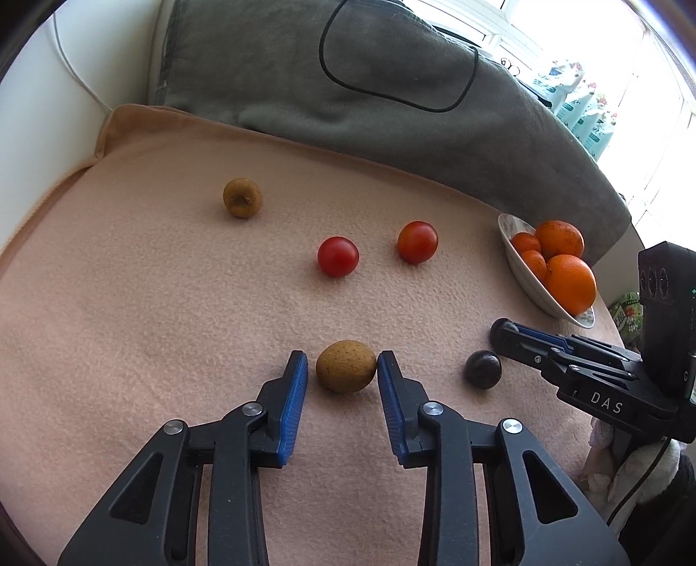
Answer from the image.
From the camera, the spot at pixel (187,111) is more distant than the spot at pixel (392,502) by 124 mm.
The camera is separated from the spot at pixel (347,365) by 112 mm.
The spot at pixel (337,77) lies at roughly 200 mm from the camera.
